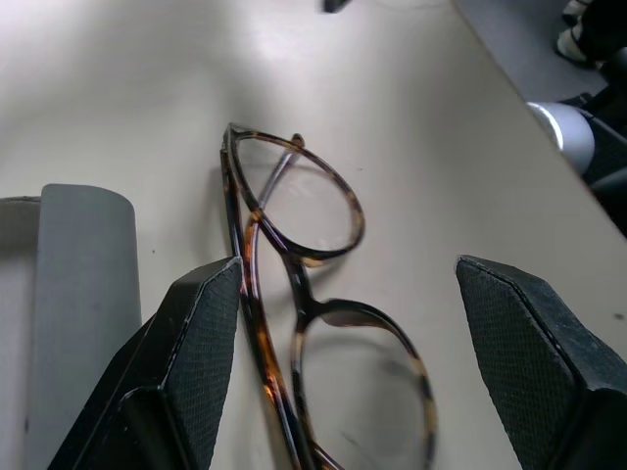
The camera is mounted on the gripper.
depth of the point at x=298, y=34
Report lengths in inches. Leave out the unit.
7.5
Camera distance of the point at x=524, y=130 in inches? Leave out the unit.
6.7
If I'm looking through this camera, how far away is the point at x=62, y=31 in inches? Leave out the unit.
7.1
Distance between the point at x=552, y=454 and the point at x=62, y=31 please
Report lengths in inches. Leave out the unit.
9.4
